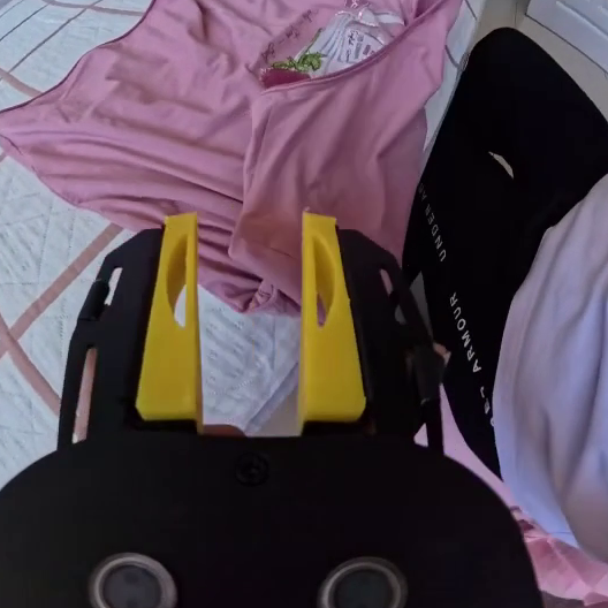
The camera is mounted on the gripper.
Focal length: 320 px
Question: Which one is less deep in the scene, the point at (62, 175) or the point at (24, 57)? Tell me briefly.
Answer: Should be the point at (62, 175).

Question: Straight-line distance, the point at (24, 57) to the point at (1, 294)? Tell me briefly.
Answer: 16.3 inches or so.

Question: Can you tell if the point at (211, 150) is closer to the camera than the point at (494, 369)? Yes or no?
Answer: yes

